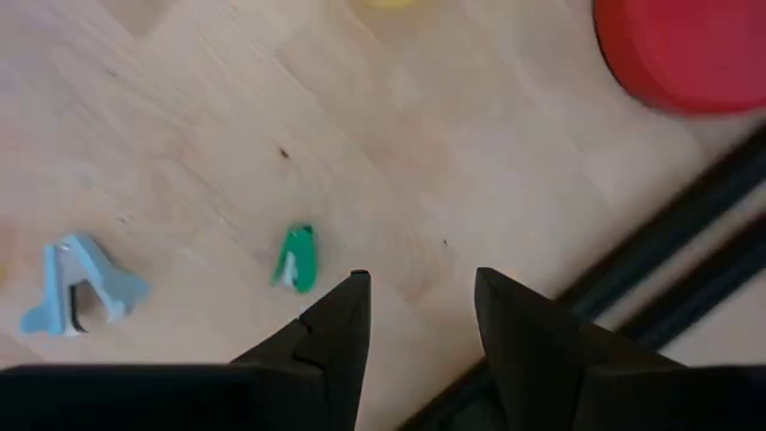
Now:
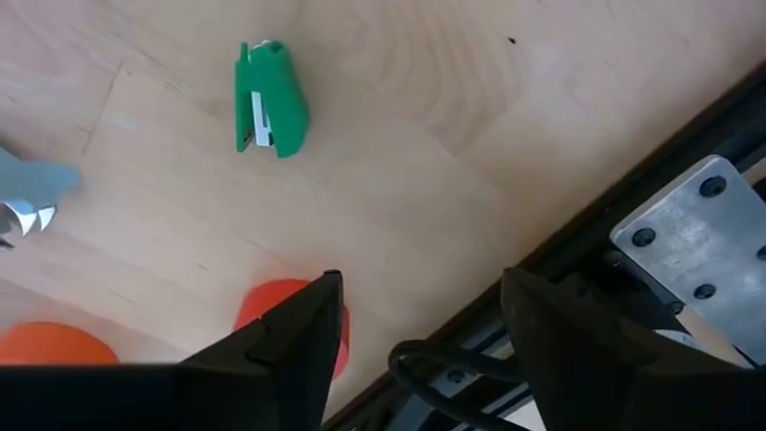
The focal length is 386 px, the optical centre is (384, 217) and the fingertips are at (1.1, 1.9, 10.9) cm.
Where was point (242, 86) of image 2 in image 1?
[285, 248]
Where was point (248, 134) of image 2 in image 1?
[280, 276]
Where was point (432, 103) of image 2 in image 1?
[396, 271]
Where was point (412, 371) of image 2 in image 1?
out of view
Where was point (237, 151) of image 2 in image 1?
[271, 285]
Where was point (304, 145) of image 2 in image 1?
[312, 287]
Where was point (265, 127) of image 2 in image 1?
[292, 274]
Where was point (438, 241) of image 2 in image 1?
[392, 364]
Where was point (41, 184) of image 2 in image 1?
[128, 289]
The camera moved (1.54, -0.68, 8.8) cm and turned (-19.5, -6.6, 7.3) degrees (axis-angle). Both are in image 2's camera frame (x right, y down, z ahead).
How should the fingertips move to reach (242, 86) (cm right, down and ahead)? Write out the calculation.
In image 1: (285, 248)
Lens distortion: small
With the camera's turn undone = (285, 248) rotated by (19.5, 6.6, -7.3) degrees = (326, 125)
Shift in x = 326 − 242 = 84 px
Pixels from centre = 326 − 384 = -58 px
Depth = (focal length × move right − pixels from centre × move ahead) / shift = (386 × 1.54 − (-58) × 8.8) / 84 = (594.44 − (-510.4)) / 84 = 1104.84 / 84 = 13.2 cm
Right of the camera = (x − centre x) × depth / focal length = (242 − 384) × 13.2 / 386 = -4.9 cm
Down from the camera = (y − centre y) × depth / focal length = (86 − 217) × 13.2 / 386 = -4.5 cm
Offset = (right, down, depth) − fingertips = (-4.9, -4.5, 13.2) − (1.1, 1.9, 10.9) = (-6.0, -6.4, 2.3) cm
Between the fingers? no
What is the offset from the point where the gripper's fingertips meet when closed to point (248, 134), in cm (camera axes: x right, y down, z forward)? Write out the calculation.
In image 1: (280, 276)
Lens distortion: small
With the camera's turn undone = (280, 276) rotated by (19.5, 6.6, -7.3) degrees = (326, 153)
Shift in x = 326 − 248 = 78 px
Pixels from centre = 326 − 384 = -58 px
Depth = (focal length × move right − pixels from centre × move ahead) / shift = (386 × 1.54 − (-58) × 8.8) / 78 = (594.44 − (-510.4)) / 78 = 1104.84 / 78 = 14.2 cm
Right of the camera = (x − centre x) × depth / focal length = (248 − 384) × 14.2 / 386 = -5.0 cm
Down from the camera = (y − centre y) × depth / focal length = (134 − 217) × 14.2 / 386 = -3.1 cm
Offset = (right, down, depth) − fingertips = (-5.0, -3.1, 14.2) − (1.1, 1.9, 10.9) = (-6.1, -5.0, 3.3) cm
Between the fingers? no
